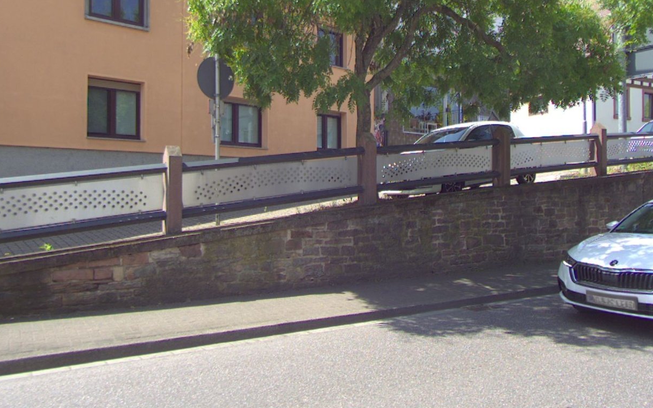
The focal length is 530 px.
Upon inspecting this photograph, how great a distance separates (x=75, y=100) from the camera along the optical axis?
1101 centimetres

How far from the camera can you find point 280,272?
730cm

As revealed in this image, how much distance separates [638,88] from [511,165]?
81.0ft

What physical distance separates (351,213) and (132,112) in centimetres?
684

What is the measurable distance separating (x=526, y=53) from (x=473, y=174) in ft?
8.03

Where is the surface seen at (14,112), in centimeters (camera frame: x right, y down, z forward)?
(-630, -176, 1019)

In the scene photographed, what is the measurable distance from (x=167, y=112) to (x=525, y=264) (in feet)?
27.8

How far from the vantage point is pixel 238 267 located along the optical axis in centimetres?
695

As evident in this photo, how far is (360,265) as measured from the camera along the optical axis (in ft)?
26.5

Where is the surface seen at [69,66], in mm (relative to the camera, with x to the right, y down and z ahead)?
(-5513, -2820, 10870)

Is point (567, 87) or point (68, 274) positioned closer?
point (68, 274)

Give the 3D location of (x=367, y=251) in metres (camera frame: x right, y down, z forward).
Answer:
(0.61, 0.69, 8.17)

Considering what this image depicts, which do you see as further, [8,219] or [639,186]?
[639,186]

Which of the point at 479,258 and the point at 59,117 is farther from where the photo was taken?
the point at 59,117

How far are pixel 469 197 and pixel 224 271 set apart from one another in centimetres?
461

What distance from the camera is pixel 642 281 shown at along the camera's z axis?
6.08 metres

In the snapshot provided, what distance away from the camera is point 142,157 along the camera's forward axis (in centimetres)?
1214

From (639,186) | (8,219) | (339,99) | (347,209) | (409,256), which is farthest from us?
(639,186)

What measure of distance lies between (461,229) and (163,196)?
5124 millimetres

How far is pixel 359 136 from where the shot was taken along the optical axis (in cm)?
849

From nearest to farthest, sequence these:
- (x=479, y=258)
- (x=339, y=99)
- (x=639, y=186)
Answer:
(x=339, y=99) < (x=479, y=258) < (x=639, y=186)

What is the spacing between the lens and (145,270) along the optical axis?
6.29m

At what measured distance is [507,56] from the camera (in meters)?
8.80
